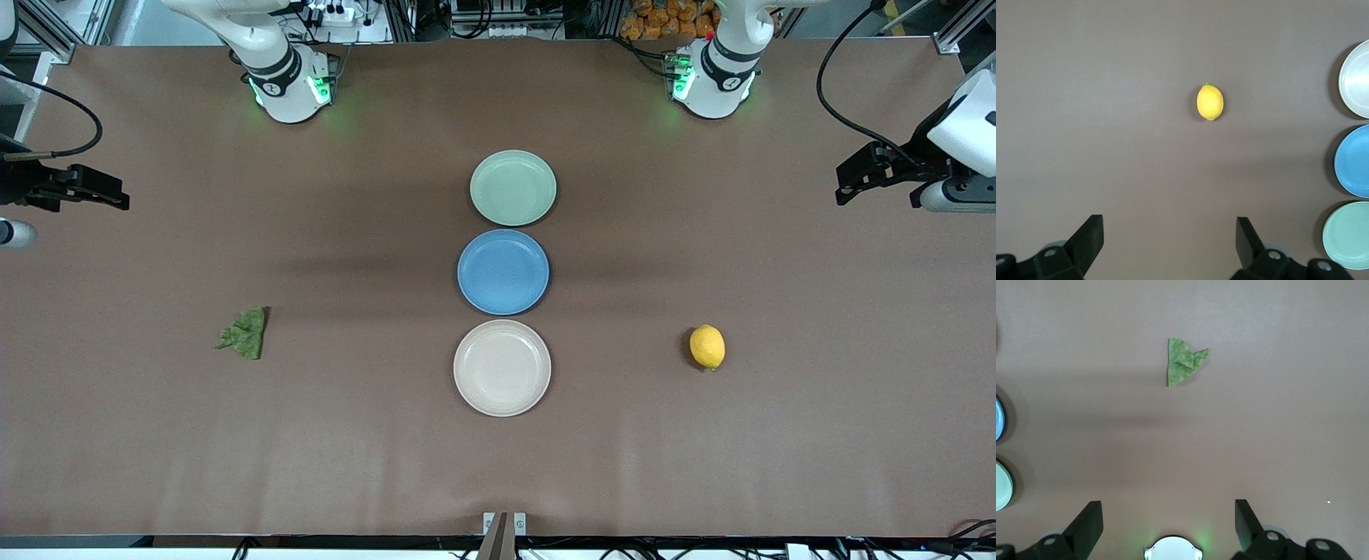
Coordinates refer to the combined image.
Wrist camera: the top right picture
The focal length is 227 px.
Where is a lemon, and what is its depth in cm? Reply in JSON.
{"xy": [1211, 102], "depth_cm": 54.7}
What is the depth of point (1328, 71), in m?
0.57
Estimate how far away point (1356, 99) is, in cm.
56.8
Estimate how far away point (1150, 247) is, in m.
0.64
